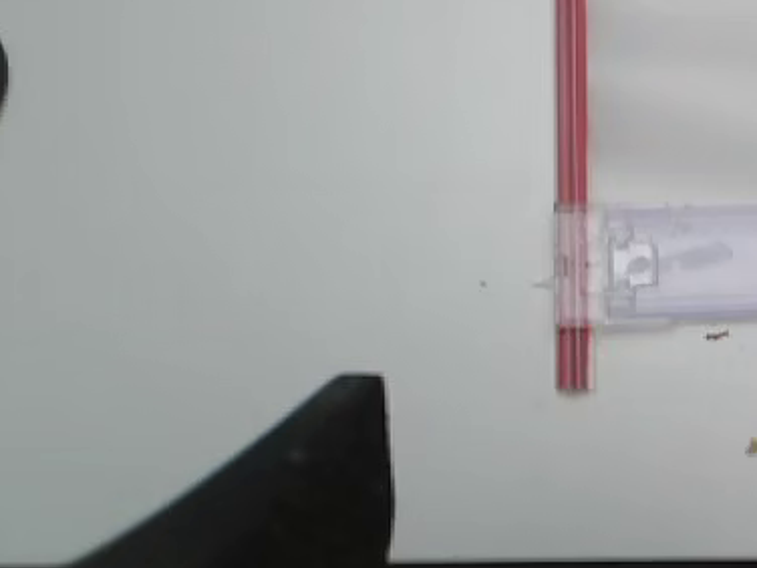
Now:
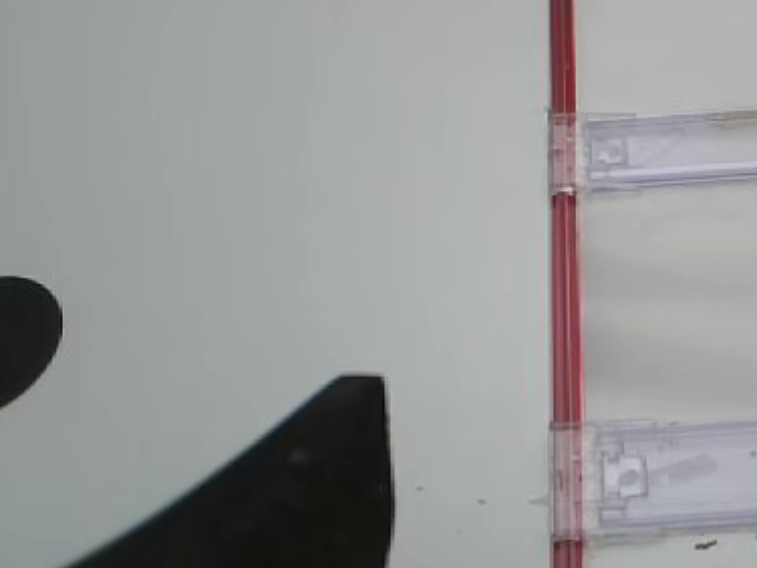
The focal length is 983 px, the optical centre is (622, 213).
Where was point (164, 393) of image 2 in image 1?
[128, 154]
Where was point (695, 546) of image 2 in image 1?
[706, 336]
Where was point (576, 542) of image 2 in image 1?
[582, 330]
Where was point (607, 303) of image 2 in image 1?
[617, 64]
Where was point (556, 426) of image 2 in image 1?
[561, 208]
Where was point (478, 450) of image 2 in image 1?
[475, 228]
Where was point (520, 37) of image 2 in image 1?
out of view
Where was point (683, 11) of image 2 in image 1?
out of view
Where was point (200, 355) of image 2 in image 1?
[163, 111]
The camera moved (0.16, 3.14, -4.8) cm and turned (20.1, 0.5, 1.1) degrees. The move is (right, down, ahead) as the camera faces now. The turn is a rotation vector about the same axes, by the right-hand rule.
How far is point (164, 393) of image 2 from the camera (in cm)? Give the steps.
In image 1: (128, 154)
Lens distortion: small
Without the rotation = (128, 154) rotated by (-20.1, -0.5, -1.1) degrees = (98, 518)
Shift in y = 518 − 393 = 125 px
Pixels from centre = 518 − 213 = 305 px
Depth = (focal length × move down − pixels from centre × move ahead) / shift = (983 × 3.14 − 305 × (-4.8)) / 125 = (3086.62 − (-1464)) / 125 = 4550.62 / 125 = 36.4 cm
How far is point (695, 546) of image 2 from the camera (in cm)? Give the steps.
In image 1: (706, 336)
Lens distortion: small
Without the rotation = (706, 336) rotated by (-20.1, -0.5, -1.1) degrees = (713, 717)
Shift in y = 717 − 546 = 171 px
Pixels from centre = 717 − 213 = 504 px
Depth = (focal length × move down − pixels from centre × move ahead) / shift = (983 × 3.14 − 504 × (-4.8)) / 171 = (3086.62 − (-2419.2)) / 171 = 5505.82 / 171 = 32.2 cm
